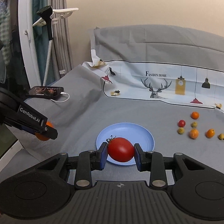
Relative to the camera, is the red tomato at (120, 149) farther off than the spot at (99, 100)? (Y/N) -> N.
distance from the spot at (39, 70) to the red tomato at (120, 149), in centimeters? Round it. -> 115 centimeters.
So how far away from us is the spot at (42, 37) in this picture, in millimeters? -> 793 millimeters.
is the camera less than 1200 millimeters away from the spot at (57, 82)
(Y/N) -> Y.
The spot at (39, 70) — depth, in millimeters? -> 973 millimeters.
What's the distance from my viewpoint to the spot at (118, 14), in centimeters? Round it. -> 76 centimeters.
